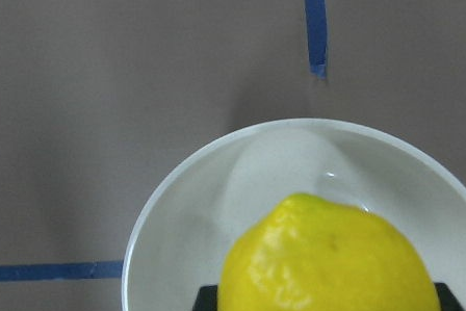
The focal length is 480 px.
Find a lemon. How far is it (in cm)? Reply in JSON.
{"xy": [327, 300], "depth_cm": 12.3}
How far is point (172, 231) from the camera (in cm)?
21.0
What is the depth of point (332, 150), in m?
0.238
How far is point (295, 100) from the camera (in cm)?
24.4
